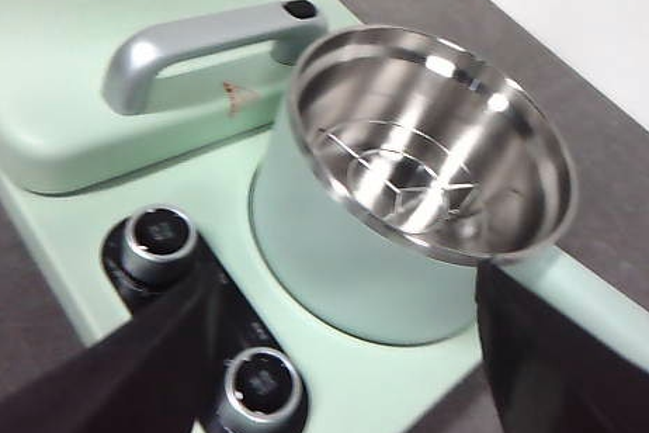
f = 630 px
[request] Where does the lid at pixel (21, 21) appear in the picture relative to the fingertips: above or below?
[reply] above
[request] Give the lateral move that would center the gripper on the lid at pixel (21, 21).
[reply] left: 17.6 cm
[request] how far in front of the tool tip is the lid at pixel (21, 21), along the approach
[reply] approx. 23.8 cm
